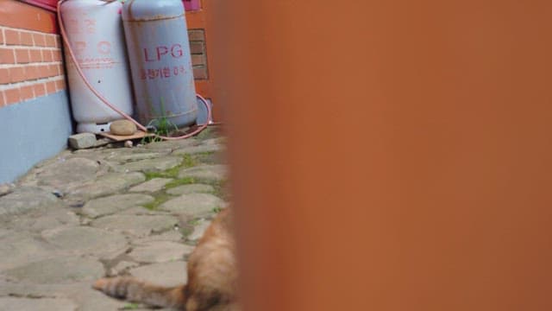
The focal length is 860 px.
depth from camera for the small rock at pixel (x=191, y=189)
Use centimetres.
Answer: About 340 cm.
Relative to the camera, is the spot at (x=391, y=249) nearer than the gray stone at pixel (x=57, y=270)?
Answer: Yep.
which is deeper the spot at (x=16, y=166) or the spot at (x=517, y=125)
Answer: The spot at (x=16, y=166).
